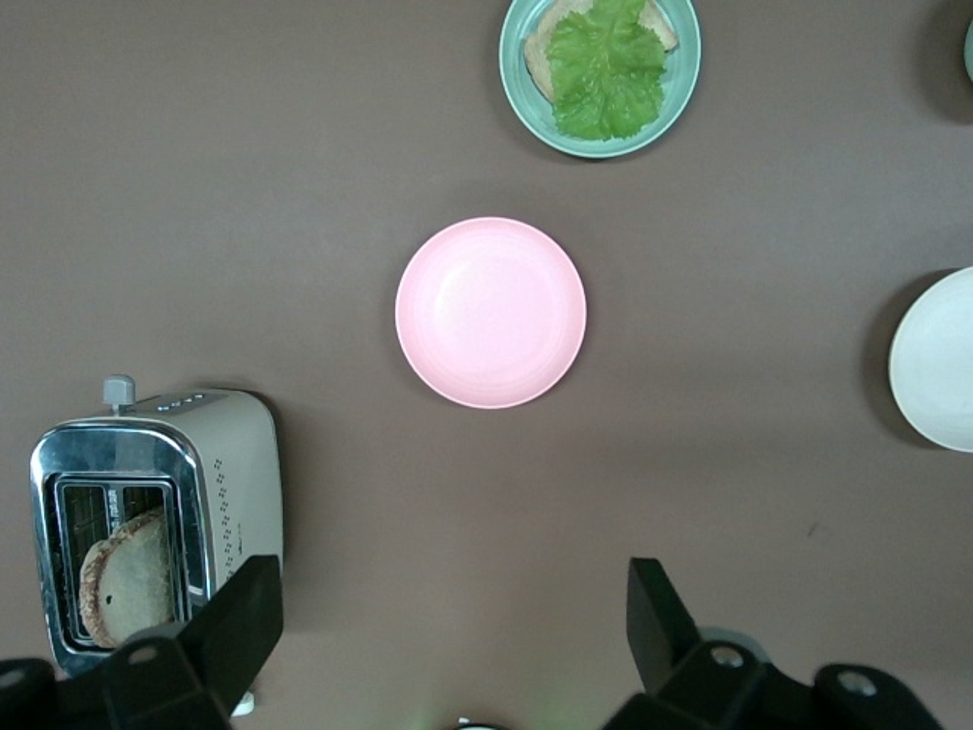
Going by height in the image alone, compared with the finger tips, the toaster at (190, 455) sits higher.
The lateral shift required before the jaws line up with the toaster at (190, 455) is 0.24 metres to the left.
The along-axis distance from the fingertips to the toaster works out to 0.32 metres.
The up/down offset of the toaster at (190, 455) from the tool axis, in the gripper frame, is 0.04 metres down.
